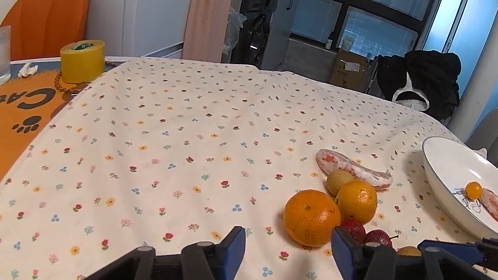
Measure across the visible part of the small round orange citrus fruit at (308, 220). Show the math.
Actual size ≈ 4.1 cm
Edges: (296, 241), (325, 193)
Size in the image = √((325 - 296)² + (241 - 193)²) = 56 px
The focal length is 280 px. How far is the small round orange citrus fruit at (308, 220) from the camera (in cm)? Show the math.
Depth = focal length × actual size / size in the image = 280 × 4.1 / 56 = 20.5 cm
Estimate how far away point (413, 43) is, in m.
2.358
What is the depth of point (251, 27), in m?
1.589
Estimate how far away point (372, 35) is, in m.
2.474
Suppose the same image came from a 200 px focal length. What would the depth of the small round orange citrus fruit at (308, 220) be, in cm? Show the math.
Depth = focal length × actual size / size in the image = 200 × 4.1 / 56 = 14.6 cm
